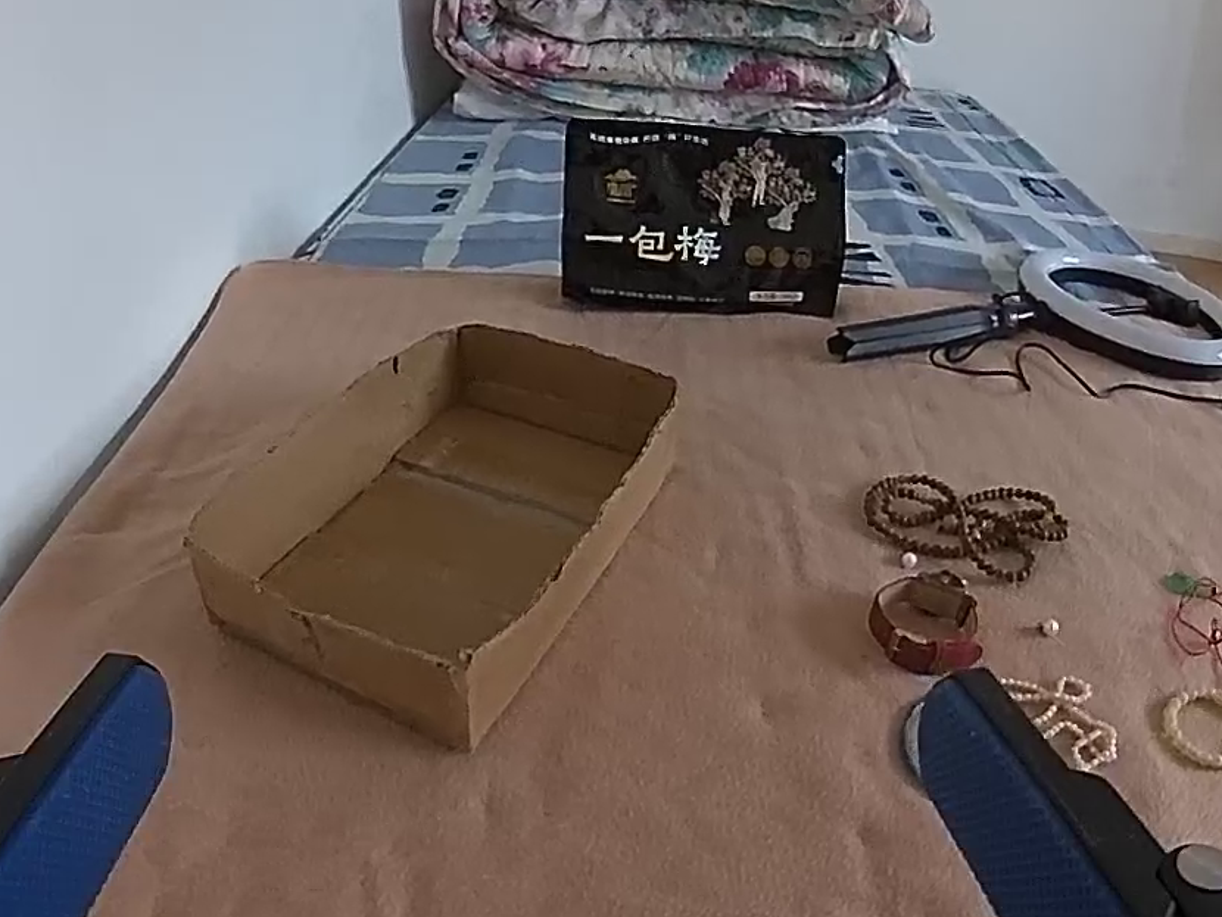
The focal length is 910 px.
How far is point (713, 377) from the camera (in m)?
0.66
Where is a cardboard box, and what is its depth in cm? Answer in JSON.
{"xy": [429, 527], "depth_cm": 51.3}
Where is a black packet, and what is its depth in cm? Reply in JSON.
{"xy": [675, 215], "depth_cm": 72.2}
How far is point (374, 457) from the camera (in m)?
0.55
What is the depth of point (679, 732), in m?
0.40
